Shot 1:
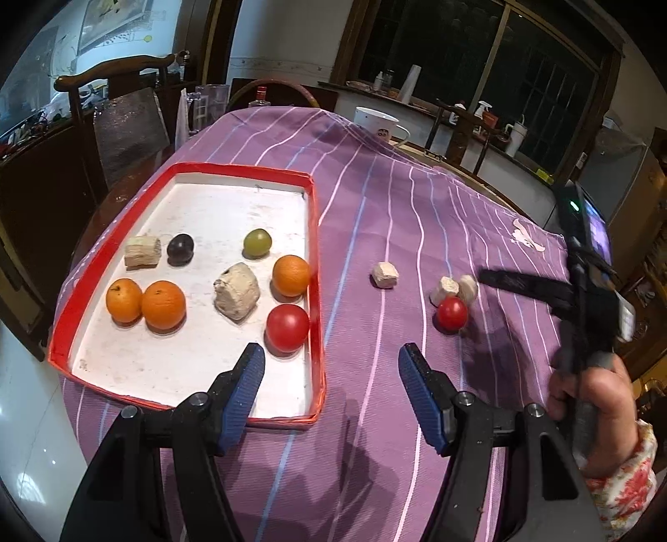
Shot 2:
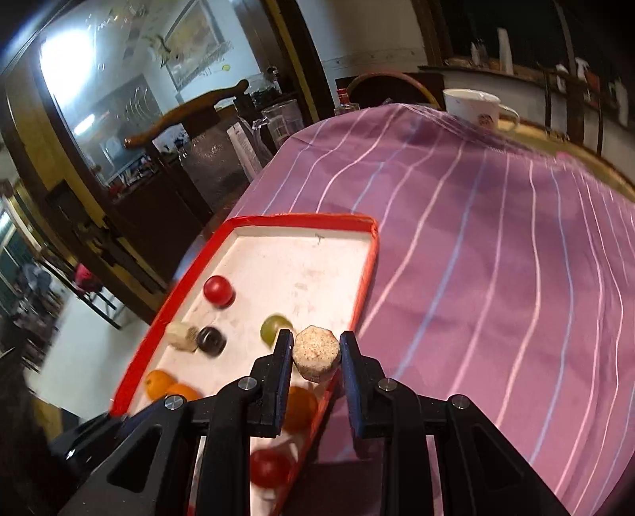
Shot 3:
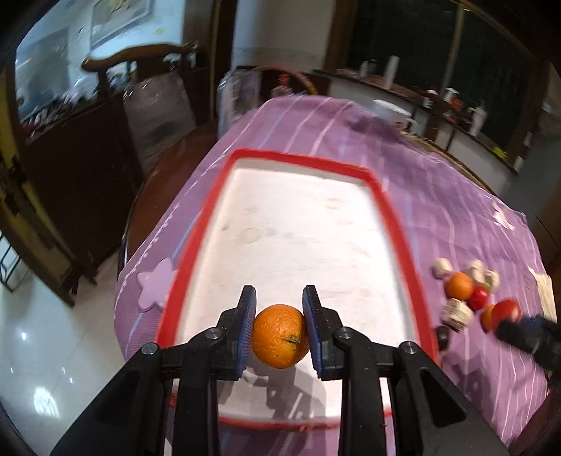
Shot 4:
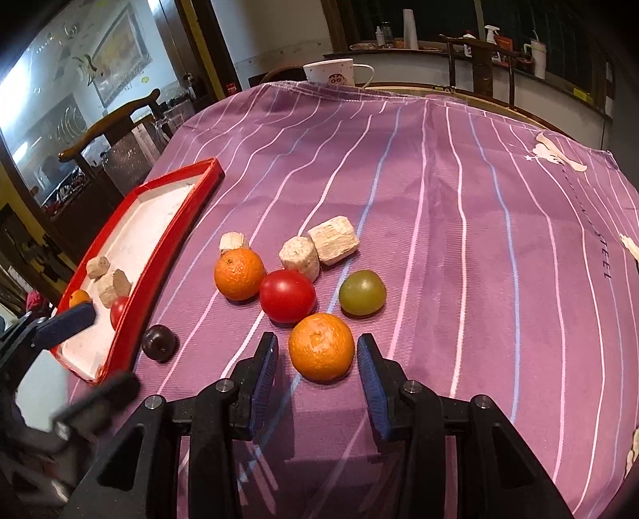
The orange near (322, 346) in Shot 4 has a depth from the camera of one hundred ten millimetres.
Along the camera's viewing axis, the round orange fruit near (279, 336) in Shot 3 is one hundred millimetres out.
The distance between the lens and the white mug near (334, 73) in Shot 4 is three hundred forty-five millimetres.
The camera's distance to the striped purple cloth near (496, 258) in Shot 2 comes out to one hundred eighty millimetres.
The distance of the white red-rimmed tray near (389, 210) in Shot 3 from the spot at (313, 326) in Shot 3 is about two hundred three millimetres.
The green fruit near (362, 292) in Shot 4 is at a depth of one hundred thirty-one millimetres.
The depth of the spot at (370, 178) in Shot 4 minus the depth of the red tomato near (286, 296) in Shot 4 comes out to eighty-four millimetres.
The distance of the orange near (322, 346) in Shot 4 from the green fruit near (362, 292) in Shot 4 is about thirty-nine millimetres.
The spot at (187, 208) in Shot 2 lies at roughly six hundred seven millimetres from the camera.
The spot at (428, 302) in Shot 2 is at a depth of one hundred eighty millimetres.
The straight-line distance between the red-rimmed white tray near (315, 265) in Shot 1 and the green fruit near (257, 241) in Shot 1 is sixty millimetres.
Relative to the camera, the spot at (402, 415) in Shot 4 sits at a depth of sixty-seven millimetres.
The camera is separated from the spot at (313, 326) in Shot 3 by eighty-six millimetres.
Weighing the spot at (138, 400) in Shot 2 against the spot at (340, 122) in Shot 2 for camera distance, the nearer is the spot at (138, 400) in Shot 2.
